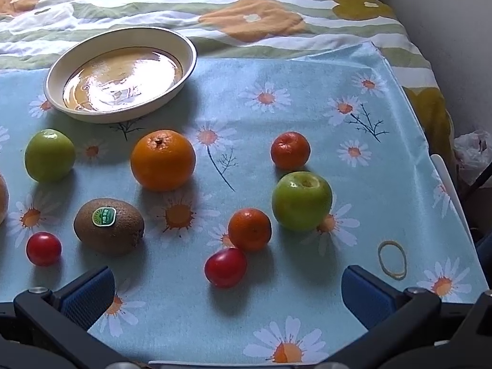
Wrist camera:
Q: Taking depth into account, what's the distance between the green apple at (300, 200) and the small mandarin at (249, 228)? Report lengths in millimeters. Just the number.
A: 48
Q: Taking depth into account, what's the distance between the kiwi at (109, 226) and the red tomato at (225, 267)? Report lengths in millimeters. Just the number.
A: 99
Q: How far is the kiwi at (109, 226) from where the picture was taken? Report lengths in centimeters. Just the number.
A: 27.8
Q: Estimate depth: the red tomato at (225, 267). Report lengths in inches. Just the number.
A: 10.7
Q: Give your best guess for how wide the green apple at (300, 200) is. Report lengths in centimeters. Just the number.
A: 5.1
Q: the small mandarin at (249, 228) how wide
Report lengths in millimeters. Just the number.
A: 36
